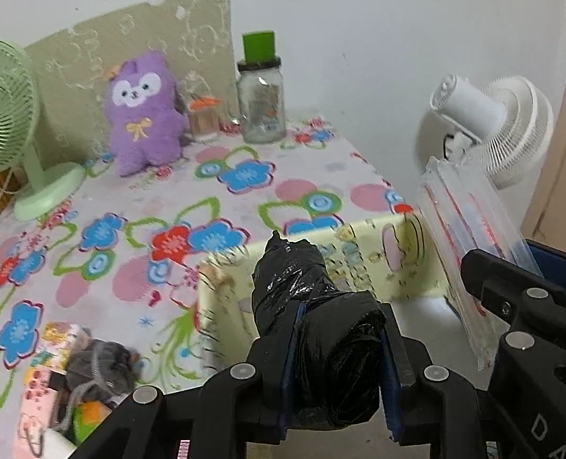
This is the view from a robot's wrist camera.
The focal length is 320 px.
Quick one: depth of the flowered tablecloth near <131, 207>? Answer in centimeters. Round it. Answer: About 43 centimeters
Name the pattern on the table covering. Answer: Colourful flowers
When you look at this picture and think about how far things are from the camera, which would you say is nearer, the surface at <532, 238> or the yellow bin near <384, 249>? Answer: The yellow bin near <384, 249>
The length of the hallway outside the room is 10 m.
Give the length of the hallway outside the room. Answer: 10 m
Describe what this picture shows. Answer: A black gripper holds a crumpled black plastic bundle over an open box on a patterned table, with a plush toy, a jar and fans in the background.
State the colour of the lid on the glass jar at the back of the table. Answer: The lid is green.
Estimate how far the yellow bin near <384, 249> lies from the flowered tablecloth near <131, 207> in the physical scene. Answer in centimeters. Round it. Answer: About 37 centimeters
Between the surface at <519, 83> and the surface at <298, 332>, which is further from where the shot was taken? Answer: The surface at <519, 83>
